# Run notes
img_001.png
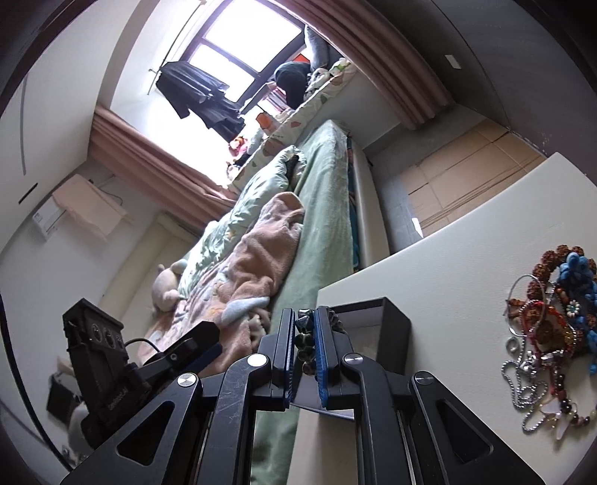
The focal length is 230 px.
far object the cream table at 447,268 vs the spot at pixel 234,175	spot at pixel 234,175
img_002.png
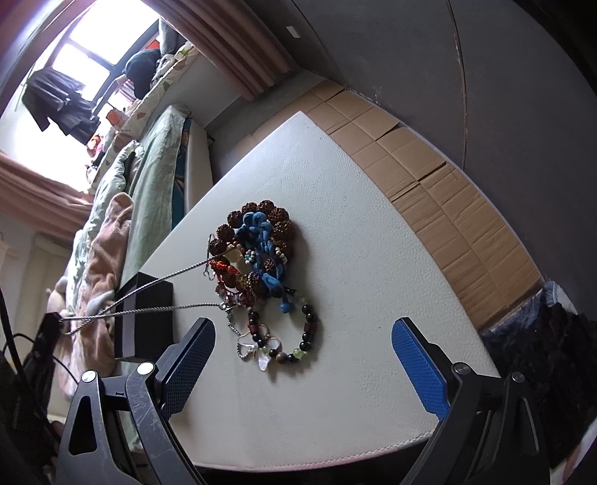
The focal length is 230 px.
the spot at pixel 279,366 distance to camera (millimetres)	173
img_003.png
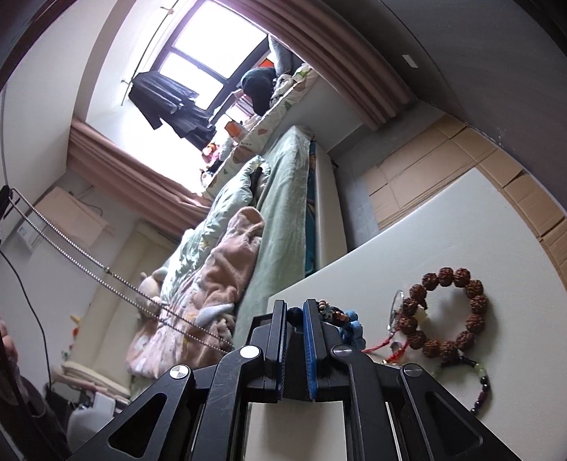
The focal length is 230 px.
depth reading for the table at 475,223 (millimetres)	189
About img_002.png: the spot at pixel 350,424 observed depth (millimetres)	127
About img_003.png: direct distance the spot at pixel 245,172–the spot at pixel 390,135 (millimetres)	977
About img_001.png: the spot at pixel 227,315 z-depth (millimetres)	424
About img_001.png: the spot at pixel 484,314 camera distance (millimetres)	157
